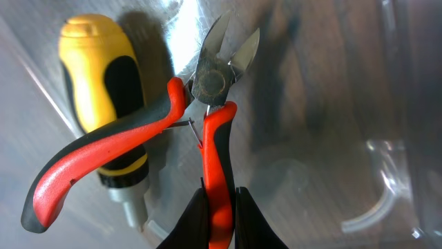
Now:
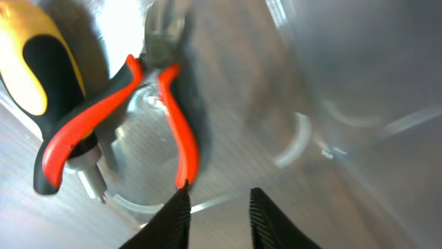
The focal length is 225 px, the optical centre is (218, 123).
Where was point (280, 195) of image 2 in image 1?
out of view
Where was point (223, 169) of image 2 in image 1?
[279, 220]
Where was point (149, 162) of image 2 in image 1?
hidden
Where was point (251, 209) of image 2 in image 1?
on the gripper
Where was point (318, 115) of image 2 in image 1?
[418, 186]
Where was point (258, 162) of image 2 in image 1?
[323, 221]
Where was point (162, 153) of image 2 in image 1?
hidden
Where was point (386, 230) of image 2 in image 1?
out of view
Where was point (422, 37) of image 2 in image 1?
out of view
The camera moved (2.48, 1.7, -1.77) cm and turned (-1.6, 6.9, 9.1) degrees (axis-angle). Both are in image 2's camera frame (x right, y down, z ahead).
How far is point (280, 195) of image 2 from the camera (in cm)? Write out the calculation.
Match in image 1: out of view, so can't triangulate
Depth by eye ≈ 16.7 cm
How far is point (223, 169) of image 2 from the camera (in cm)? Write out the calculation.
Match in image 1: (279, 220)
Lens distortion: small
Corrected for the turn = (279, 220) rotated by (1.6, -6.9, -9.1) degrees = (264, 202)
Parallax in x = 264 − 223 = 41 px
Pixels from centre = 264 − 218 = 46 px
Depth = (focal length × move right − pixels from centre × move ahead) ÷ parallax = (225 × 2.48 − 46 × (-1.77)) ÷ 41 = (558 − (-81.42)) ÷ 41 = 639.42 ÷ 41 = 15.6 cm
